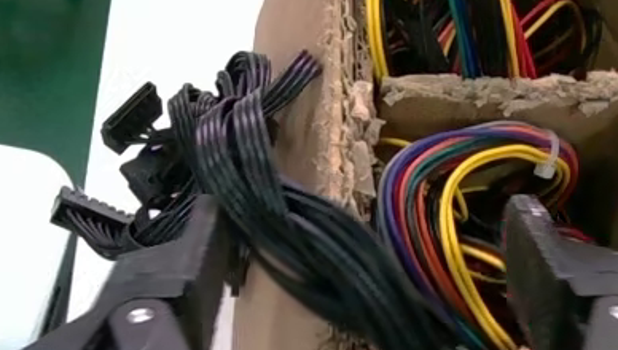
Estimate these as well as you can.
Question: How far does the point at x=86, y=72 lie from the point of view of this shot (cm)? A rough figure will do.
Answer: 161 centimetres

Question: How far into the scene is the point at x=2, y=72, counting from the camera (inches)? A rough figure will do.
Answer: 64 inches

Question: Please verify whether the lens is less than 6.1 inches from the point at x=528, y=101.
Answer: Nope

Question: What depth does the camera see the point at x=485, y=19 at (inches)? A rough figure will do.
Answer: 8 inches

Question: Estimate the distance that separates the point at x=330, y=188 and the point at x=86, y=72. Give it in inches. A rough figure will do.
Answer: 61 inches

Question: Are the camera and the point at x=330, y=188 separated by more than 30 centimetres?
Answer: Nope

